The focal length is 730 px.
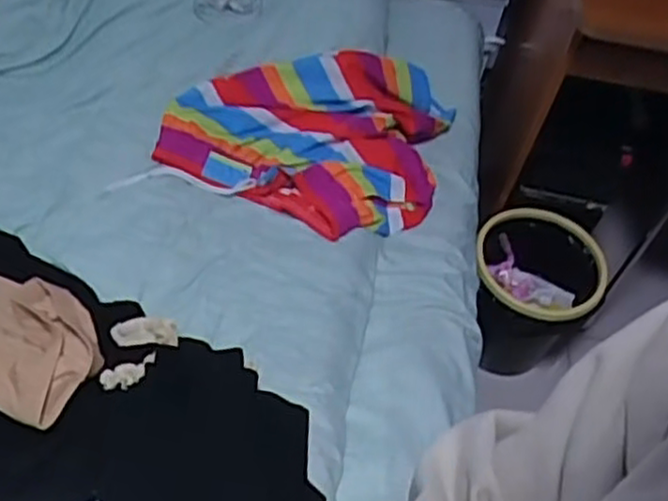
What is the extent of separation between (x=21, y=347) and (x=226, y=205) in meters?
0.385

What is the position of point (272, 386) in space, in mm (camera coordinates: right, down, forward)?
(-81, 179, 964)

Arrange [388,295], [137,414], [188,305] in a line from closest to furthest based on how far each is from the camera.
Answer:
[137,414]
[188,305]
[388,295]

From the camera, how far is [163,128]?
115.4 cm

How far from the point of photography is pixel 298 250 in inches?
44.73

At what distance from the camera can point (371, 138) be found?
124.1 cm

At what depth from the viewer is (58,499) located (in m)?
0.852

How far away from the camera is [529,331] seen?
1.491 meters

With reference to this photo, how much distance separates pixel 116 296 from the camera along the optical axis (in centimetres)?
101.0

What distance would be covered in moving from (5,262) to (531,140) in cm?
98.0

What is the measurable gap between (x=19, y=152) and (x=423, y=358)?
712 millimetres

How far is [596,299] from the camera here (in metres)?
1.446

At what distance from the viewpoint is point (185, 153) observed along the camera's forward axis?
3.822ft

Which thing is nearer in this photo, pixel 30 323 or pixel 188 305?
pixel 30 323

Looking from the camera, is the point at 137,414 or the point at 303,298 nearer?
the point at 137,414

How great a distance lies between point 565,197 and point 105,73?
0.943m

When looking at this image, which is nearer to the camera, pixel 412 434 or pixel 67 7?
pixel 412 434

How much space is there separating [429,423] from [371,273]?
258 mm

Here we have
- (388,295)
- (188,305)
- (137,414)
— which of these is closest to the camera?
(137,414)

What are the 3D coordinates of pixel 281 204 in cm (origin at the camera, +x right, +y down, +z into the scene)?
(-8.4, -7.4, 118.0)

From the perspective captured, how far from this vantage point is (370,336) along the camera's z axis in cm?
110.6

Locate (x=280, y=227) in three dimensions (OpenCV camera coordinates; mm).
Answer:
(-84, -36, 1154)

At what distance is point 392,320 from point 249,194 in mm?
303
